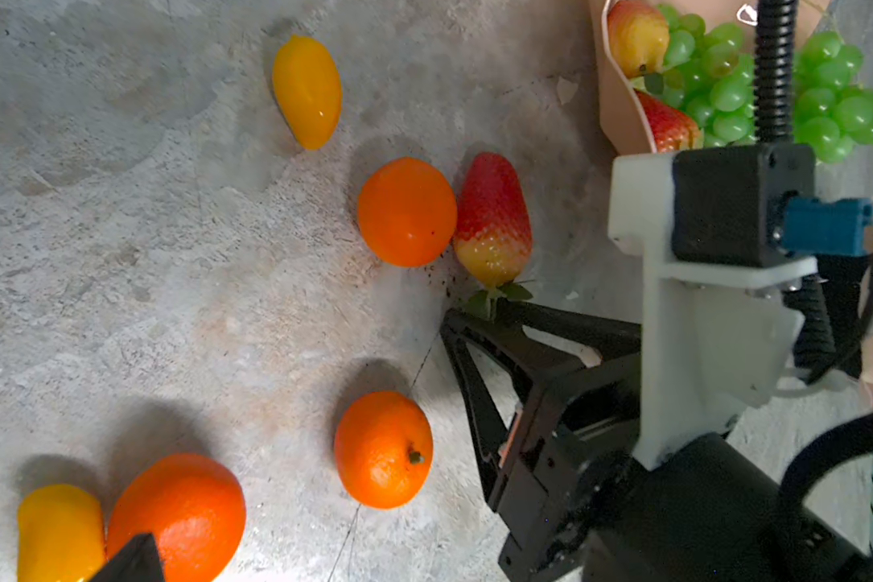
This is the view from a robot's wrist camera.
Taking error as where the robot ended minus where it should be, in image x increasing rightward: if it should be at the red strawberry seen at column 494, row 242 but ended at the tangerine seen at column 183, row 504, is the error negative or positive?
negative
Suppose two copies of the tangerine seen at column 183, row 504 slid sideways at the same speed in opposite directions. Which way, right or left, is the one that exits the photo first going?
left
